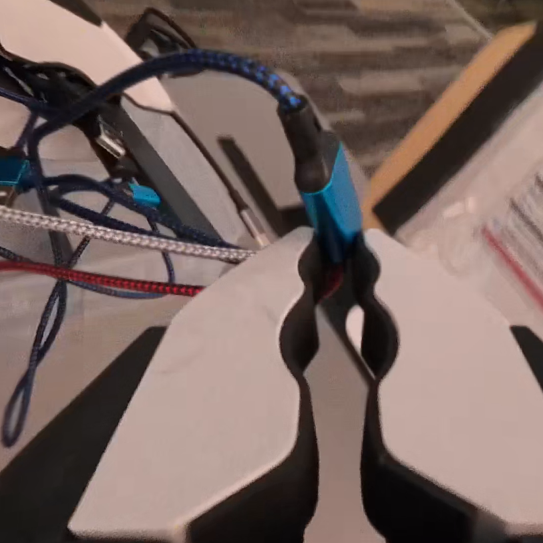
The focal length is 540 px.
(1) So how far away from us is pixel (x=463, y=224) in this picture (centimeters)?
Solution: 43.4 cm
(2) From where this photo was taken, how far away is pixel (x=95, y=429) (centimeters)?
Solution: 8.1 cm
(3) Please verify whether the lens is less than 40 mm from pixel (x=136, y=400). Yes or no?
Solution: No
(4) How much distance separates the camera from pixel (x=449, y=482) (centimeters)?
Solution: 6.6 cm
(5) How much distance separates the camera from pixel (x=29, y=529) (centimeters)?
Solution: 6.9 cm
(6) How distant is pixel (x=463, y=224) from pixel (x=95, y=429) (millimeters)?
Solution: 405 mm
